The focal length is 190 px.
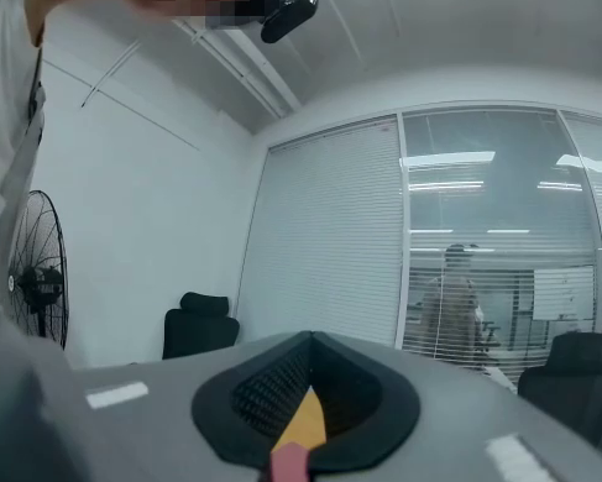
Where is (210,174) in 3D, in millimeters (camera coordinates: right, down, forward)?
(-751, -546, 1431)

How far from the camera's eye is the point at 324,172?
1178 millimetres

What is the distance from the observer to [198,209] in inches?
53.12

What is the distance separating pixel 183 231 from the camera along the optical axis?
1261 mm

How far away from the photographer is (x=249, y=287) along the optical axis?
1296 millimetres

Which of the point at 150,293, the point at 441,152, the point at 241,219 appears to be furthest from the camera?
the point at 241,219

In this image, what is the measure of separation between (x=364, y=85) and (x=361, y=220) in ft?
3.77

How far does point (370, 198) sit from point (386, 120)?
0.58 meters

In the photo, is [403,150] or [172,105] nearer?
[403,150]

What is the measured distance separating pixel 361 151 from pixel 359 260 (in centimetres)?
68.1

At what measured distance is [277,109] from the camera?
4.915 ft

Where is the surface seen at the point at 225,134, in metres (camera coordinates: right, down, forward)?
(-0.700, -0.977, 1.525)

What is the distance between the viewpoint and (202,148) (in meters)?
1.36

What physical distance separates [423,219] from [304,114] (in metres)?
1.31

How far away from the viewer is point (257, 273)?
4.205 ft

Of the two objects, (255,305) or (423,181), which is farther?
(255,305)

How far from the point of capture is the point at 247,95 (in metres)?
1.70

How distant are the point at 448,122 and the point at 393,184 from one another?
0.54 meters

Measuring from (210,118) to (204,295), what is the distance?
4.893 ft

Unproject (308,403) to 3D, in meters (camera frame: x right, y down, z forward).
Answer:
(0.024, 0.755, 0.704)

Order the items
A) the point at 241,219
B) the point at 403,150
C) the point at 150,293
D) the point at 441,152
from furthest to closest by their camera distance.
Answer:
1. the point at 241,219
2. the point at 150,293
3. the point at 403,150
4. the point at 441,152

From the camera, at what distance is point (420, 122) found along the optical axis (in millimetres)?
888

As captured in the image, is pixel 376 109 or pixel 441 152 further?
pixel 376 109
